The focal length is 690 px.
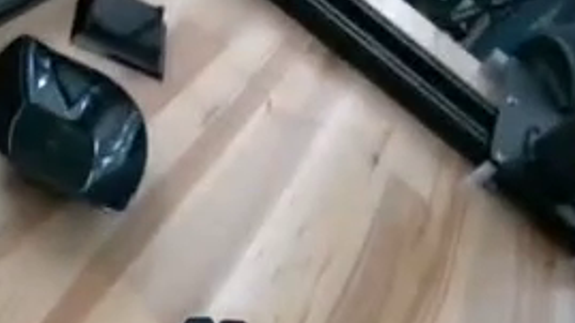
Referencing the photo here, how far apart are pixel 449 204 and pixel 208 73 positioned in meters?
0.203

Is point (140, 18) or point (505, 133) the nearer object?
point (140, 18)

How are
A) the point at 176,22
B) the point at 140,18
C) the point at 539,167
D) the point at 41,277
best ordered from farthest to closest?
the point at 539,167 → the point at 176,22 → the point at 140,18 → the point at 41,277

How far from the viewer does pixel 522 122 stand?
0.634 m

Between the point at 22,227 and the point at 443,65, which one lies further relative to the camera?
the point at 443,65

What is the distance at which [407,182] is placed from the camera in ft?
1.699

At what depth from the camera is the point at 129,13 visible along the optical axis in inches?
17.08

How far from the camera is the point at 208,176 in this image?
0.396 m

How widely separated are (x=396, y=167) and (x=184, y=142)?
18.1cm

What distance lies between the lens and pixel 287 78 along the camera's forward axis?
515 millimetres

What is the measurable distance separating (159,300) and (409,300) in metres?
0.175

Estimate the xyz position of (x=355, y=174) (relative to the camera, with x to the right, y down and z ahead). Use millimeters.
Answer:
(44, 10, 486)

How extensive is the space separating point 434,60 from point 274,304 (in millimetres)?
341

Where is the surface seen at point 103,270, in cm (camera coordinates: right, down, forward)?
(-8.5, 5.0, 30.9)

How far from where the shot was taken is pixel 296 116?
48.9 centimetres

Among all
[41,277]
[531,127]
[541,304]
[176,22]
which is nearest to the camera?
[41,277]

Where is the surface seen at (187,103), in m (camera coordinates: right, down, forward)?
(-0.062, -0.035, 0.427)

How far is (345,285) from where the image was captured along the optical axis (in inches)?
15.91

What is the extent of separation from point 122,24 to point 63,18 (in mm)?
36

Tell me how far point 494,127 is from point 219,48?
252 millimetres

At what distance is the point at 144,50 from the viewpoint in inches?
16.73

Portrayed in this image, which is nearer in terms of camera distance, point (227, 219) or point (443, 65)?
point (227, 219)

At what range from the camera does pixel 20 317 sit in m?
0.268
